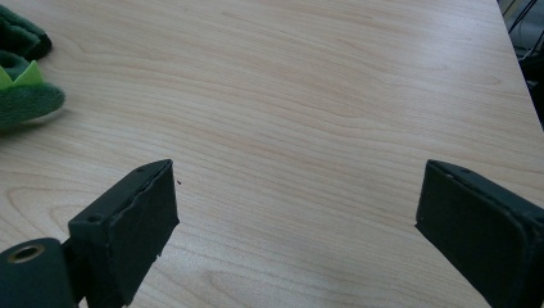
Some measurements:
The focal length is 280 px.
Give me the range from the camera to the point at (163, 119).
Looks like 7.2 inches.
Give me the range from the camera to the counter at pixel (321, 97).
Looks like 8.0 inches.
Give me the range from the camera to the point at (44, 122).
Looks like 6.9 inches.
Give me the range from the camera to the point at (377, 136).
Looks like 7.2 inches.
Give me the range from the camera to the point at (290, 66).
Looks like 8.8 inches.
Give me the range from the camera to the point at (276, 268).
Looks like 5.1 inches.
